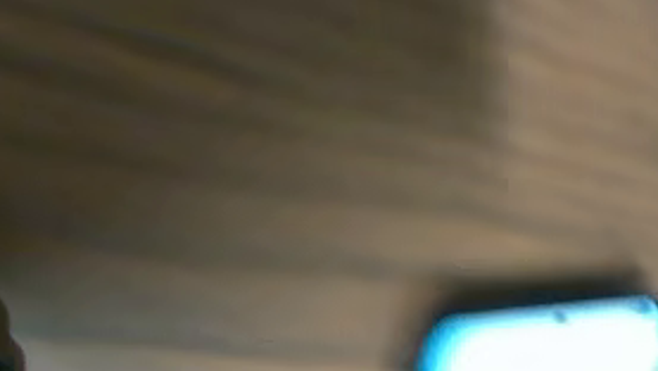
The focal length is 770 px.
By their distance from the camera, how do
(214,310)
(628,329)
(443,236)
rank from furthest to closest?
(628,329)
(443,236)
(214,310)

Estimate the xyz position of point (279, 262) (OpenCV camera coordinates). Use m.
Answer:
(-0.007, 0.012, 0.120)

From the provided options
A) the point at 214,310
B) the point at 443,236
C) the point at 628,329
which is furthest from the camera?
the point at 628,329

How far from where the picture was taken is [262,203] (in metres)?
0.116

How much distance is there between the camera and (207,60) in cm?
10.6

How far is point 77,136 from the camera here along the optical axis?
3.88 inches

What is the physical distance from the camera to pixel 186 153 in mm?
107

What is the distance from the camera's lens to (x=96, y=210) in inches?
4.01

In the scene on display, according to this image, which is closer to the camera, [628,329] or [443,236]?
[443,236]

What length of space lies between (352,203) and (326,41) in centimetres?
2.7

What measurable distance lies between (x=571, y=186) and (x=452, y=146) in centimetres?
3.7

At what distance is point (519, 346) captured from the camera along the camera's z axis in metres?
0.147

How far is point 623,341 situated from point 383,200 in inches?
2.84

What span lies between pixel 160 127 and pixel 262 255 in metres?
0.026

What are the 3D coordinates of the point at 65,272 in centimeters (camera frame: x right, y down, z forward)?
(-3.4, 1.1, 10.1)

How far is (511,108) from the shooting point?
0.471 ft

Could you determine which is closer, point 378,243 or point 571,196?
point 378,243

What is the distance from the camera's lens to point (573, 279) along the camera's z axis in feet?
0.545

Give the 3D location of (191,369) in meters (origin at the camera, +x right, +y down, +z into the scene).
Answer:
(-0.020, 0.027, 0.115)

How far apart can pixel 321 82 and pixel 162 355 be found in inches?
1.82

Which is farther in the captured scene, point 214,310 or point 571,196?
point 571,196

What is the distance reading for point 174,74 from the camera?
0.104 m

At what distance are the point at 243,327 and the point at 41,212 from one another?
36 millimetres
